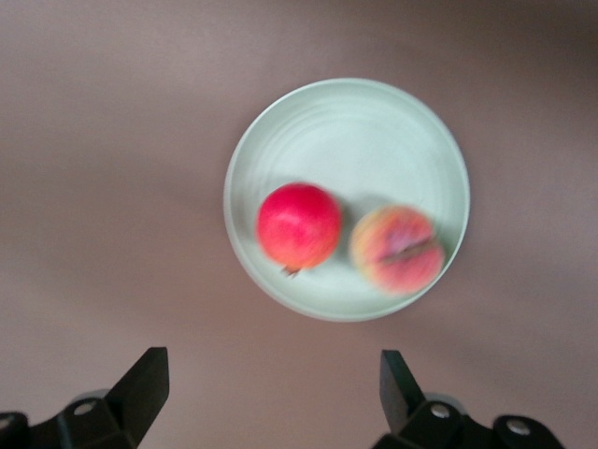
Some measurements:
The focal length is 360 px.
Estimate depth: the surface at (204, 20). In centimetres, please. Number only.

34.7

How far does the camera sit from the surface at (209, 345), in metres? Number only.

0.420

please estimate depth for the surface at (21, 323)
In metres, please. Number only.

0.473

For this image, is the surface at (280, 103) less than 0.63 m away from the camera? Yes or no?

yes

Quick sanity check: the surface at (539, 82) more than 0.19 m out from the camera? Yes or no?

yes

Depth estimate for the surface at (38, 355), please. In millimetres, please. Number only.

479

